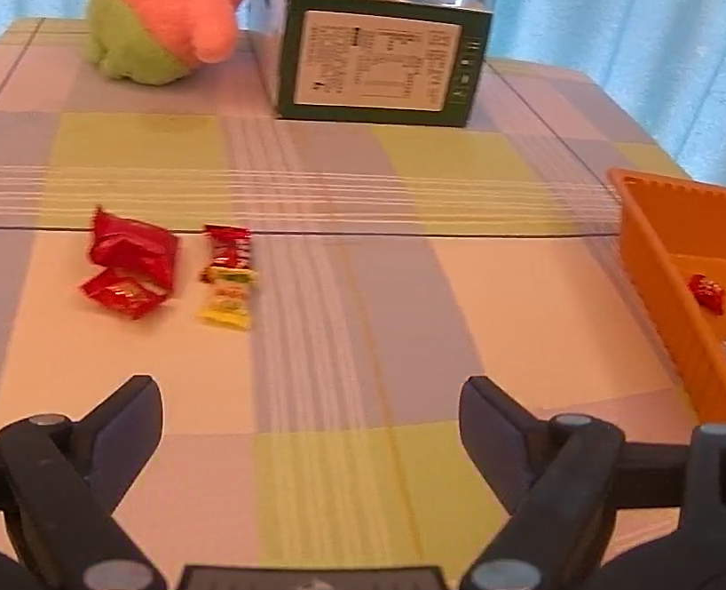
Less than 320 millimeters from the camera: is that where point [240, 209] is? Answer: no
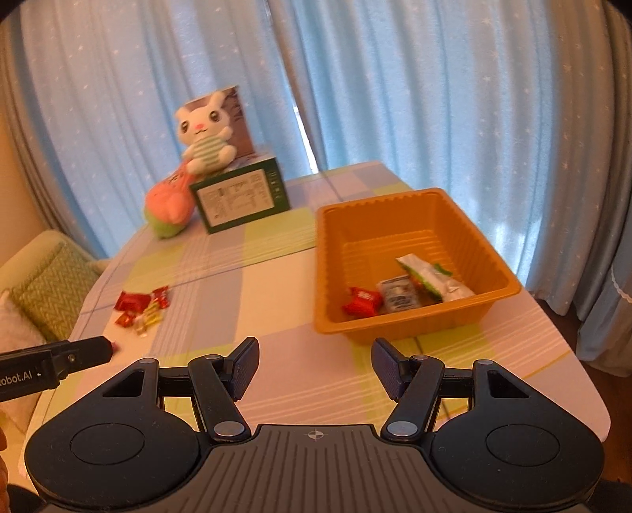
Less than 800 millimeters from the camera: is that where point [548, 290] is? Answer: no
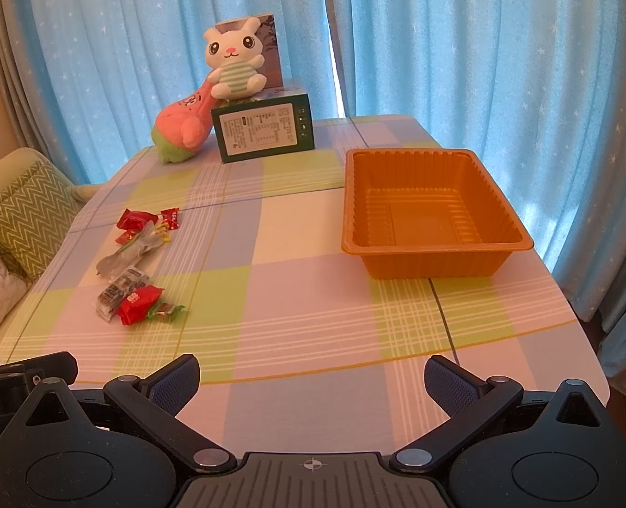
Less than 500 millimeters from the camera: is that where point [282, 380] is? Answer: yes
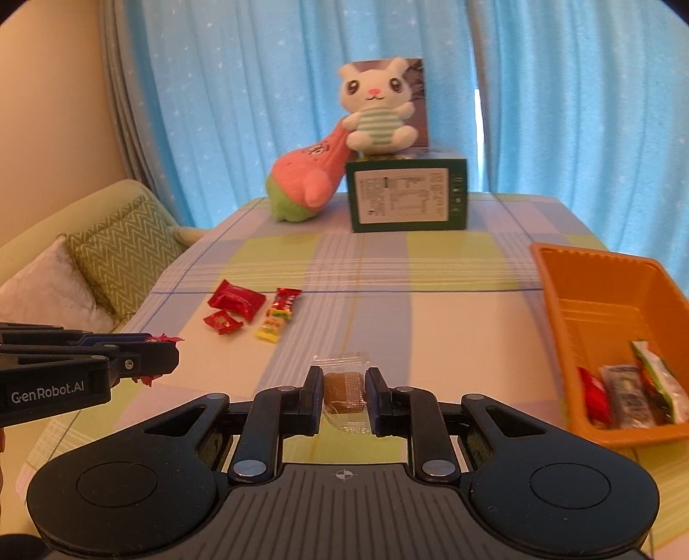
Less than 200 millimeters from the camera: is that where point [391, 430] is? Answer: yes
